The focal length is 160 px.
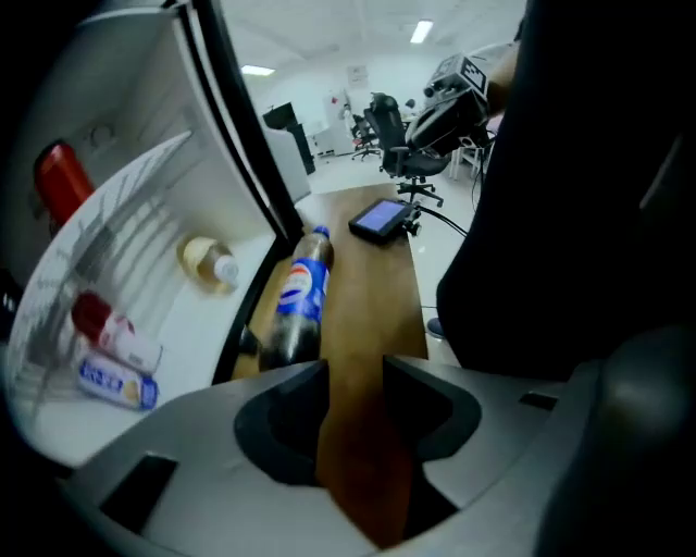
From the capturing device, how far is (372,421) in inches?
5.54

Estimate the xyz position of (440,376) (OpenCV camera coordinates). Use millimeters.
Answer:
(39, 43, 59)

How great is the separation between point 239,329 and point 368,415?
0.20m

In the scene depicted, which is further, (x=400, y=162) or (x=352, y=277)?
(x=400, y=162)

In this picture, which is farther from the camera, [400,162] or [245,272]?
[400,162]

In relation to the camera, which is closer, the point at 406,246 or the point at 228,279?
the point at 228,279

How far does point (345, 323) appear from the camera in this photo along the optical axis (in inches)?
8.64

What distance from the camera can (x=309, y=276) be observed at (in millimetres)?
191

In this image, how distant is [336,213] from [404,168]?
1.27 meters

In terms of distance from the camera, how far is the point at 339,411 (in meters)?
0.15

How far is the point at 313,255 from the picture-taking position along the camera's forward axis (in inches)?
8.43

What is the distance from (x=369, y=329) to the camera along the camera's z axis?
208mm

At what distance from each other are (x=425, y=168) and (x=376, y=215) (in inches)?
52.89

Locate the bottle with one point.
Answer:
[299, 299]

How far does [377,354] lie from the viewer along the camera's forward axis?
0.19 metres

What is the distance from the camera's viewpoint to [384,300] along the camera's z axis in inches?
9.01

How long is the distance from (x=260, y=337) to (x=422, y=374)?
0.780ft

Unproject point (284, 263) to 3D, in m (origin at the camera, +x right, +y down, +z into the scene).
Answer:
(-0.130, -0.025, 0.307)
